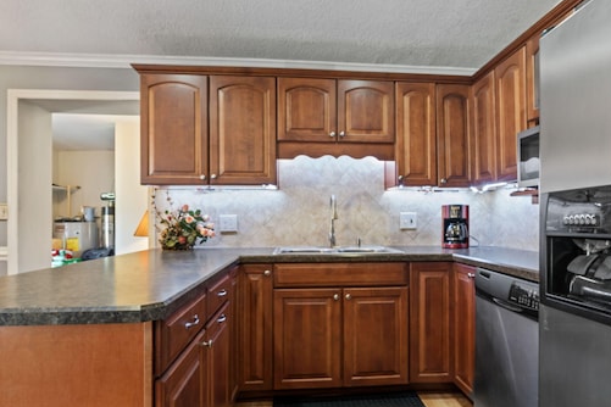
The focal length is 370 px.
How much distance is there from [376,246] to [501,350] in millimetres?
1267

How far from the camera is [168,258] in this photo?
211 cm

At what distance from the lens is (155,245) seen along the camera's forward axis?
2883mm

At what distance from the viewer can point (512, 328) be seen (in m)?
1.60

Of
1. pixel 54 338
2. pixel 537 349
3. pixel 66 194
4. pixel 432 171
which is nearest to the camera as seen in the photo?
pixel 54 338

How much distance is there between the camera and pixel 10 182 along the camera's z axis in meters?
2.93

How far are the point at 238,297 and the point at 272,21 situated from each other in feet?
5.58

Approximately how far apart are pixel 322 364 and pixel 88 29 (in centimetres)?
260

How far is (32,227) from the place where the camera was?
3.14 m

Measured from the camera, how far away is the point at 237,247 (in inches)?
113

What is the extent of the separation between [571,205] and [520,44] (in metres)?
1.41

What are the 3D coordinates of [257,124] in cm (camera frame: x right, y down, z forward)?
(-32, -54, 256)

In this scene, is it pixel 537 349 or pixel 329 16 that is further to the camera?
pixel 329 16

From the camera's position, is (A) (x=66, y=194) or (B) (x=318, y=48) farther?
(A) (x=66, y=194)

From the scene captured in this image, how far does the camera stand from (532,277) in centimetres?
149

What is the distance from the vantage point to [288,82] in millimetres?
2558

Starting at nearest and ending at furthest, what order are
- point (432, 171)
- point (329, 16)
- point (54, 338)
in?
point (54, 338), point (329, 16), point (432, 171)

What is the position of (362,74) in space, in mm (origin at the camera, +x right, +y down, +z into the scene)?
(412, -908, 2580)

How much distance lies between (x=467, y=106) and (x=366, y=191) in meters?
0.98

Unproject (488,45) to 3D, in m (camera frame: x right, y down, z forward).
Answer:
(1.30, -1.12, 2.52)

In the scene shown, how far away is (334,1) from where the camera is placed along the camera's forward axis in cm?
205

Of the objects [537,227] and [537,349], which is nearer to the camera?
[537,349]

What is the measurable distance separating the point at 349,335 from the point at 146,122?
1.91 meters
